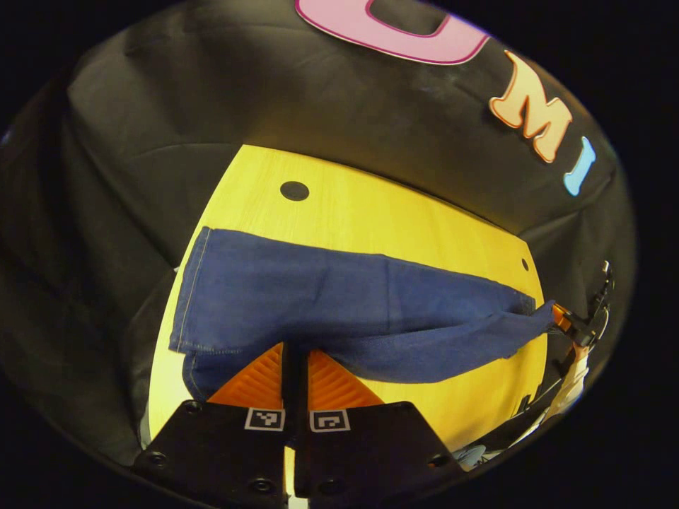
[INFO] point <470, 215>-the yellow bench located at <370, 212> closer to camera: The yellow bench located at <370, 212>.
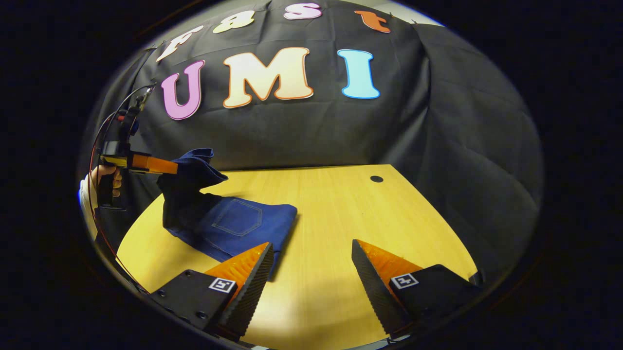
[INFO] point <351, 143>-the back pocket located at <237, 216> closer to camera: The back pocket located at <237, 216>.
